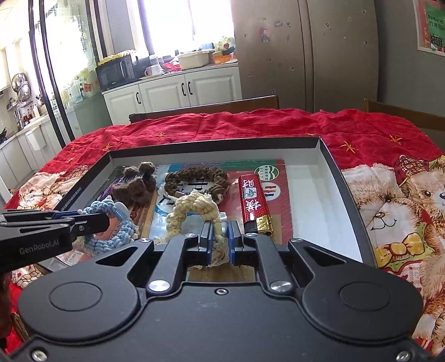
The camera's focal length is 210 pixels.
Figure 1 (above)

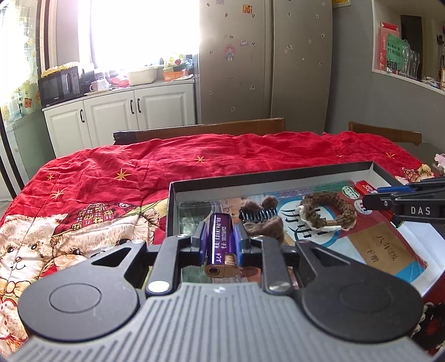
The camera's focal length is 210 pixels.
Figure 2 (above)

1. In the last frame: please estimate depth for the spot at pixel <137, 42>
1.53 metres
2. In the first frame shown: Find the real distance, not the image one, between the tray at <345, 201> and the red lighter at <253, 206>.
0.09 metres
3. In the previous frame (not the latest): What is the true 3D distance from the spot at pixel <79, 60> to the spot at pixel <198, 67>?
1.27 metres
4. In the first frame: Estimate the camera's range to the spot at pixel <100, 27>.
1.54 metres
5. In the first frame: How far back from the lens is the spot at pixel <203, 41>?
1.70 metres
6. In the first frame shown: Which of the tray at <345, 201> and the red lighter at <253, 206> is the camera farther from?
the red lighter
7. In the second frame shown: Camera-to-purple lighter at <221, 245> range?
0.12 metres
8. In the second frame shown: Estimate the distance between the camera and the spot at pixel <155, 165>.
0.33 metres
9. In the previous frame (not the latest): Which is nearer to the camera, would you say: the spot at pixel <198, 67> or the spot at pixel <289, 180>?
the spot at pixel <289, 180>
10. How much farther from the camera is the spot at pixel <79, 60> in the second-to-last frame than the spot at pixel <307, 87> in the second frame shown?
0.28 metres
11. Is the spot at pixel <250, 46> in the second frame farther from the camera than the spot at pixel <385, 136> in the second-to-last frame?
yes
